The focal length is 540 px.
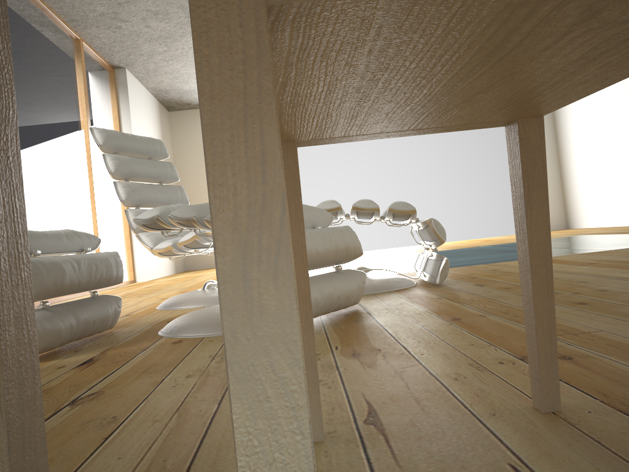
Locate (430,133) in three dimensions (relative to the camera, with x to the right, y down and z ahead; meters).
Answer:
(0.15, -0.12, 0.72)

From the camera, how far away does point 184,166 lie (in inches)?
327

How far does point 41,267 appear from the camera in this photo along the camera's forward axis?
5.15 ft

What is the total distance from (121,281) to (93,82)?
4156mm

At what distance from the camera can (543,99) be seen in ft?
1.95

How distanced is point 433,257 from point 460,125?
178 cm

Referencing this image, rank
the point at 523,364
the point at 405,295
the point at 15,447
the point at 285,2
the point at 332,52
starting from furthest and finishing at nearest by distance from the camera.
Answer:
the point at 405,295, the point at 523,364, the point at 15,447, the point at 332,52, the point at 285,2

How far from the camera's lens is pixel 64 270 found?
5.42 feet

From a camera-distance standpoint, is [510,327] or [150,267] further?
[150,267]

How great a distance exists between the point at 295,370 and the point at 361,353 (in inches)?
38.3

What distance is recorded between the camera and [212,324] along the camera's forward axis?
1730 millimetres

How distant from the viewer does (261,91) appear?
0.92ft

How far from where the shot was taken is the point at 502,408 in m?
0.76

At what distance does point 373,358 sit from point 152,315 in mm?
1583

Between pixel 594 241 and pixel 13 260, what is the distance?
4683 millimetres

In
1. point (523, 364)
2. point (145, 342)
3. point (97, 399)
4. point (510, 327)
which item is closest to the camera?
point (523, 364)

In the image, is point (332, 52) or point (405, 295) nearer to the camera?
point (332, 52)

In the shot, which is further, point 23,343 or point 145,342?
point 145,342

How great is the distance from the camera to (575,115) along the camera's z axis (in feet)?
25.9

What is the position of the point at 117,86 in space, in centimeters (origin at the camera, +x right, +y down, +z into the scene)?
(-225, -152, 623)

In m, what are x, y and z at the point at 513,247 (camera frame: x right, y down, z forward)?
(1.75, 0.25, 4.78)

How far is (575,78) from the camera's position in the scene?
20.3 inches

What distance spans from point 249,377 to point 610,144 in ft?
26.1
